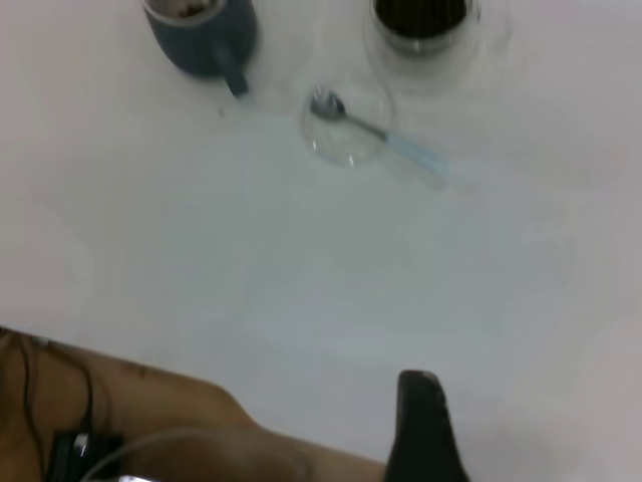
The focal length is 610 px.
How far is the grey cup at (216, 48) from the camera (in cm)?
54.4
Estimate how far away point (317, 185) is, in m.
0.551
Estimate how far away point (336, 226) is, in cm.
54.1
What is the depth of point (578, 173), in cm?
52.8
